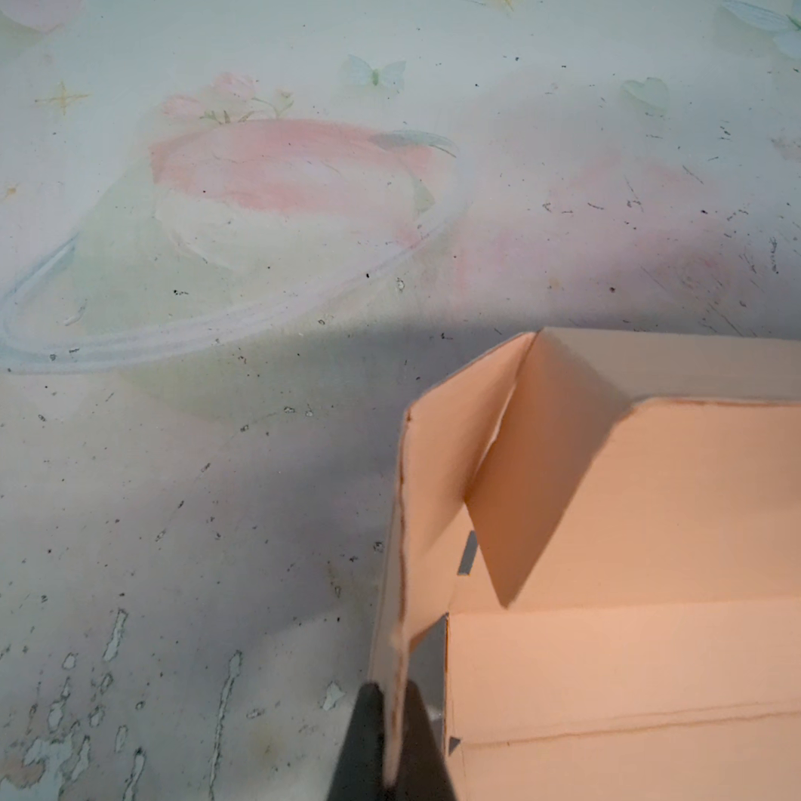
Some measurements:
[request] Tell the distance of the fingers tips to the box at (628,640).
1) 0.130 meters
2) 0.187 meters
[reply] 1
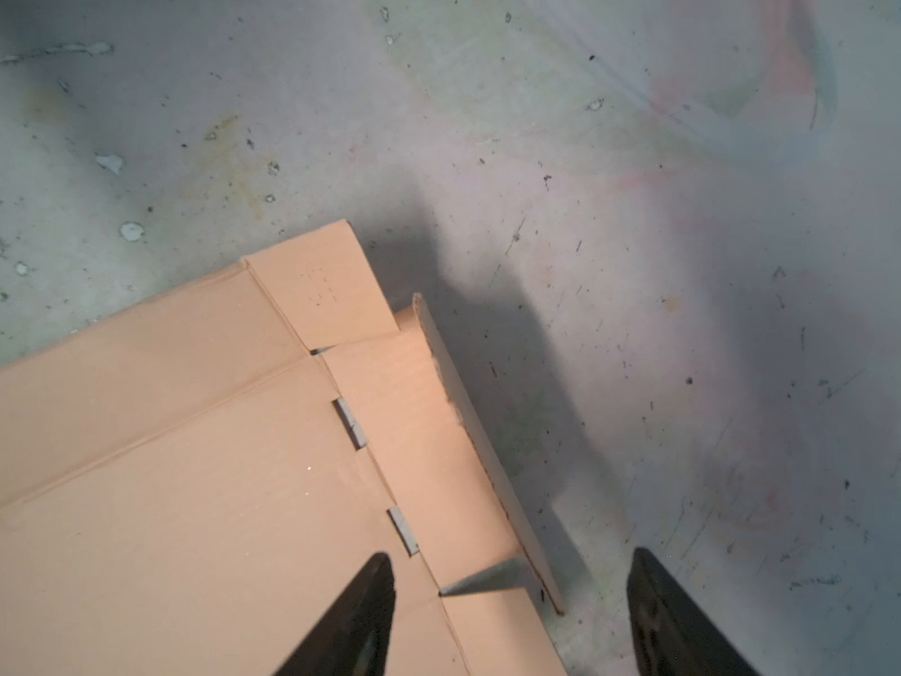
[request] Tell the distance of the fingers tips to the box at (189,461).
1) 0.127 meters
2) 0.229 meters
3) 0.039 meters
4) 0.070 meters
[reply] 1
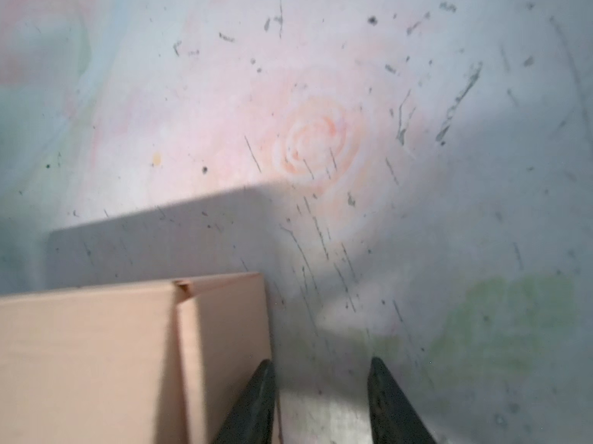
[request] Tell the distance of the fingers tips to the box at (116,363).
1) 0.040 meters
2) 0.065 meters
[reply] 2
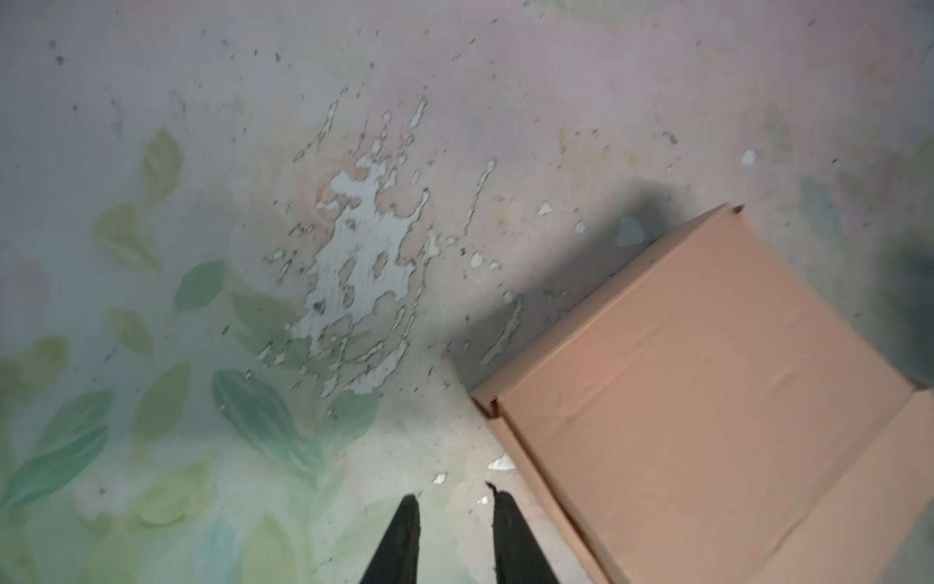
[request] Tell the distance of the fingers tips to the box at (715,436).
1) 0.277 meters
2) 0.108 meters
3) 0.068 meters
4) 0.173 meters
[reply] 2
